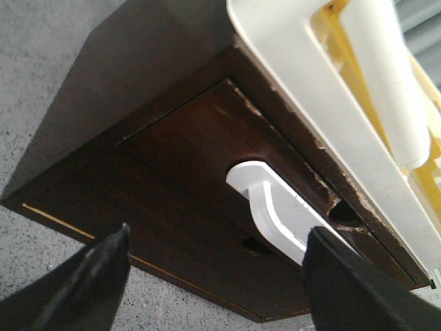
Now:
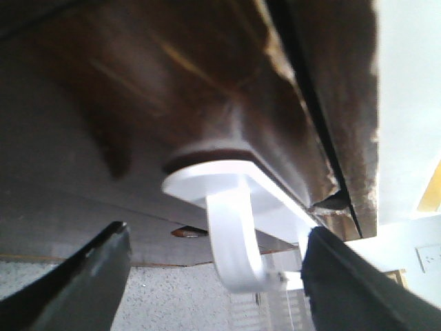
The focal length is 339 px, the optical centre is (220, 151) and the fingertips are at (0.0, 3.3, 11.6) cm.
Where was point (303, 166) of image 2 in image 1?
[294, 167]
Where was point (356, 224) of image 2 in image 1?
[386, 250]
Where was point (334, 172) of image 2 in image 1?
[320, 177]
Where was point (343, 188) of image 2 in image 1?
[338, 194]
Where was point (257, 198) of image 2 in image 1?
[277, 192]
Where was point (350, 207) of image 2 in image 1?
[363, 223]
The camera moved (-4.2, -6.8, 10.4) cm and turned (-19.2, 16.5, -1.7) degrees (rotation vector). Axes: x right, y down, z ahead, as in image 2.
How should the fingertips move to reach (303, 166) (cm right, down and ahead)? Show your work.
Match in image 1: (294, 167)
Lens distortion: small
With the camera's turn undone = (294, 167) rotated by (19.2, -16.5, 1.7) degrees = (196, 51)
Parallax in y = 51 - 166 = -115 px
Pixels from centre = 51 - 151 = -100 px
Depth = (focal length * move down - pixels from centre * move ahead) / parallax = (339 * (-6.8) - (-100) * 10.4) / (-115) = (-2305.2 - (-1040)) / (-115) = -1265.2 / (-115) = 11.0 cm
Right of the camera = (x - centre x) * depth / focal length = (303 - 220) * 11.0 / 339 = 2.7 cm
Down from the camera = (y - centre y) * depth / focal length = (166 - 151) * 11.0 / 339 = 0.5 cm
From the fingertips = (right, down, depth) - fingertips = (2.7, 0.5, 11.0) - (0.0, 3.3, 11.6) = (2.7, -2.8, -0.6) cm
Would the fingertips close on that exact spot? no
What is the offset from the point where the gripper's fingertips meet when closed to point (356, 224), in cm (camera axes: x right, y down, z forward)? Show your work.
Match in image 1: (386, 250)
Lens distortion: small
With the camera's turn undone = (386, 250) rotated by (19.2, -16.5, 1.7) degrees = (272, 133)
Parallax in y = 133 - 224 = -91 px
Pixels from centre = 133 - 151 = -18 px
Depth = (focal length * move down - pixels from centre * move ahead) / parallax = (339 * (-6.8) - (-18) * 10.4) / (-91) = (-2305.2 - (-187.2)) / (-91) = -2118 / (-91) = 23.3 cm
Right of the camera = (x - centre x) * depth / focal length = (356 - 220) * 23.3 / 339 = 9.3 cm
Down from the camera = (y - centre y) * depth / focal length = (224 - 151) * 23.3 / 339 = 5.0 cm
From the fingertips = (right, down, depth) - fingertips = (9.3, 5.0, 23.3) - (0.0, 3.3, 11.6) = (9.3, 1.7, 11.7) cm
Would the fingertips close on that exact spot? no
